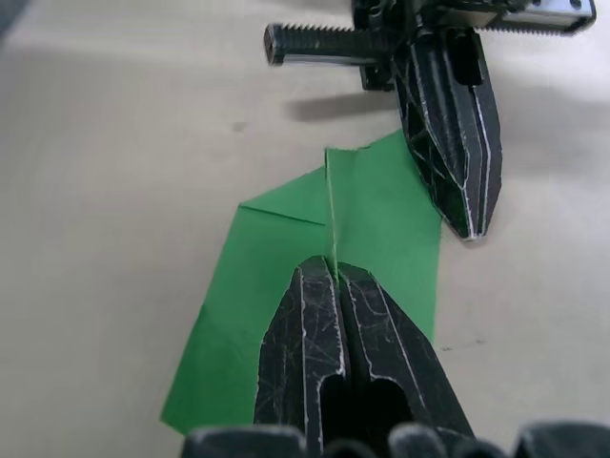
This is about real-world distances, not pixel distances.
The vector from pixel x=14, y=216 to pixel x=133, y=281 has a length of 49 millimeters.
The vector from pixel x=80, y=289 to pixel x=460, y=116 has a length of 133 millimeters.
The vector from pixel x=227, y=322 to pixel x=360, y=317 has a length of 50 millimeters.
